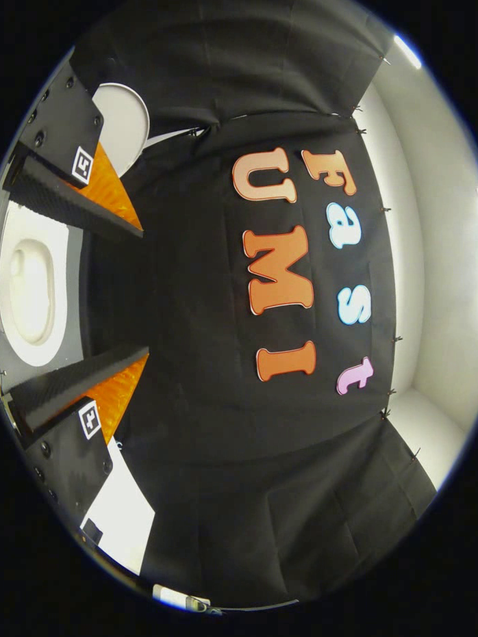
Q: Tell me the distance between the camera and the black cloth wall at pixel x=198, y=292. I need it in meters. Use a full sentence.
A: The black cloth wall at pixel x=198, y=292 sits about 1.028 m away.
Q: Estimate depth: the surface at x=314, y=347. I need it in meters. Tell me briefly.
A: Somewhere near 1.058 m.
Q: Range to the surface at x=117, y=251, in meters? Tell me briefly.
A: It's 1.059 m away.
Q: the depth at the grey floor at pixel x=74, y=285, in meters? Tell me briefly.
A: The depth is 1.091 m.
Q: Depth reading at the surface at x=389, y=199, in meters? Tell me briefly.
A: Depth: 1.012 m.
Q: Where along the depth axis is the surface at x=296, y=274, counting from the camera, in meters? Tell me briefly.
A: Somewhere near 1.009 m.
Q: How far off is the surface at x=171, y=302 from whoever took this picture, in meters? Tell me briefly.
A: Looks like 1.039 m.
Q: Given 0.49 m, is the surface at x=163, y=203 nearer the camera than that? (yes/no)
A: No
